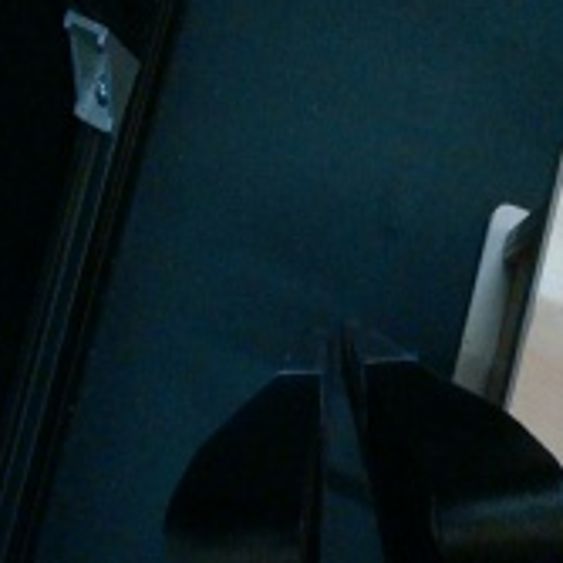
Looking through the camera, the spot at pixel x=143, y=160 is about 26 centimetres away.
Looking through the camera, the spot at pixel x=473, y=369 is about 22 centimetres away.
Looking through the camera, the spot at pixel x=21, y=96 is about 21 centimetres away.
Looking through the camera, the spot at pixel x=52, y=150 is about 24 centimetres away.
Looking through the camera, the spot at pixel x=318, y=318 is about 24 centimetres away.
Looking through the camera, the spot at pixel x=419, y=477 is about 8 centimetres away.
